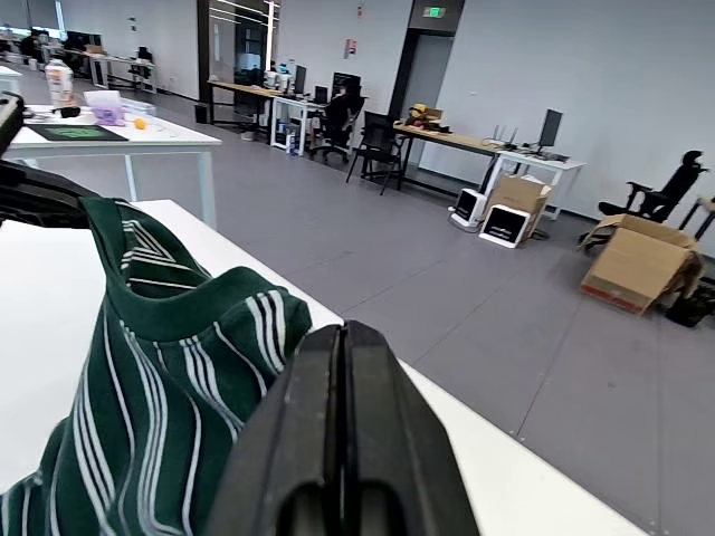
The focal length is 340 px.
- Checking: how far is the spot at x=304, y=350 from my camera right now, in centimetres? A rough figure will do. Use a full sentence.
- The estimated depth of the spot at x=304, y=350 from the camera is 8 centimetres.
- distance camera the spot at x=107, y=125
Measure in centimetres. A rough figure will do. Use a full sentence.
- Relative to the camera, the spot at x=107, y=125 sits at a depth of 109 centimetres.
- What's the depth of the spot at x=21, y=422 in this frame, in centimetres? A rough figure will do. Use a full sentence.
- Looking through the camera, the spot at x=21, y=422 is about 30 centimetres away.
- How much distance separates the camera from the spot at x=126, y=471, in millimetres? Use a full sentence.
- From the viewpoint of this photo, the spot at x=126, y=471 is 165 millimetres away.
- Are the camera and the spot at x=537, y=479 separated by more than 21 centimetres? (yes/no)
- yes
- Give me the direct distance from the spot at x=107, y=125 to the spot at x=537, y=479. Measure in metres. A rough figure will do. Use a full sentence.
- distance from the spot at x=107, y=125 to the spot at x=537, y=479 is roughly 1.43 metres
